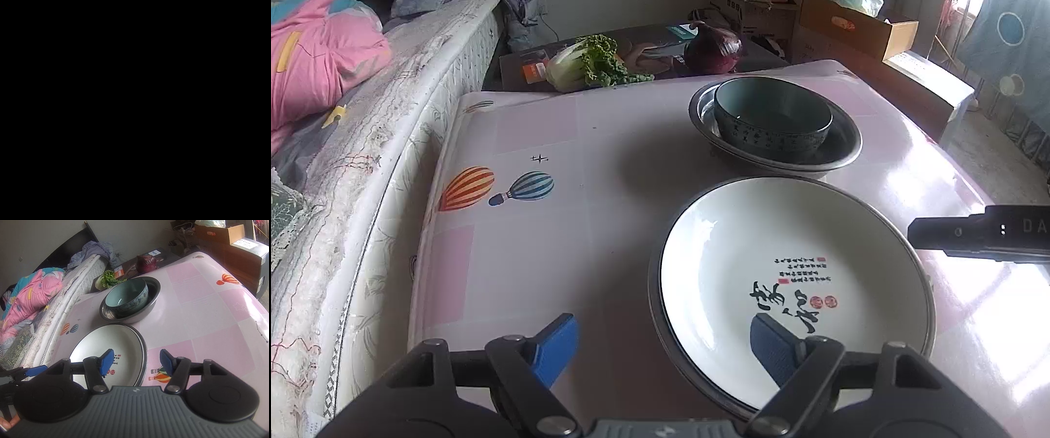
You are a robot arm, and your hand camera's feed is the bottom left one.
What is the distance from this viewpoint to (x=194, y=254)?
44.2cm

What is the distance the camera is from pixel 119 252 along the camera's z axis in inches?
64.35

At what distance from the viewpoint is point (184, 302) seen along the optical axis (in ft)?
0.938

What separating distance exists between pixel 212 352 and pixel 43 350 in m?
0.607

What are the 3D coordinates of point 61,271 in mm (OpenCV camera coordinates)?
(-843, -578, 1157)

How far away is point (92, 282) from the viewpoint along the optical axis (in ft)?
3.456

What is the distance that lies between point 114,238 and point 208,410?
75.48 inches

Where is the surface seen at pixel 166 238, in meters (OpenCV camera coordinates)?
(0.439, -1.218, 1.477)

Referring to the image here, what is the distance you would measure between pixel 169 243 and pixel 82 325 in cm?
158.5

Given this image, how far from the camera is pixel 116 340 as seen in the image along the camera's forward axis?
0.259 metres

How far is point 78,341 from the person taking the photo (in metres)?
0.361

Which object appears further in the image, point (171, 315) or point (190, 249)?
point (190, 249)

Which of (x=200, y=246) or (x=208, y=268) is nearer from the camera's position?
(x=208, y=268)

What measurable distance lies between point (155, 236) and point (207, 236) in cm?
103.8

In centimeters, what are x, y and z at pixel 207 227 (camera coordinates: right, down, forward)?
(49.7, -66.1, 57.6)

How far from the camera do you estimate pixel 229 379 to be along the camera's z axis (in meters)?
0.053

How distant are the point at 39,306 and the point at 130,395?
0.942 m

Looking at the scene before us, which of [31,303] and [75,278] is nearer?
[31,303]

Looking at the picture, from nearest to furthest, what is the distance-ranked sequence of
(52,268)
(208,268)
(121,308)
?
1. (121,308)
2. (208,268)
3. (52,268)

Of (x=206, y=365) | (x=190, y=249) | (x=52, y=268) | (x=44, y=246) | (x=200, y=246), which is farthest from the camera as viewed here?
(x=44, y=246)

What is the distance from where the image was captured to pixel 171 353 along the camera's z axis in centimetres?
21.9

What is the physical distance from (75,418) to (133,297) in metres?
0.329

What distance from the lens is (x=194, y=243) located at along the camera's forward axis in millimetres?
1178
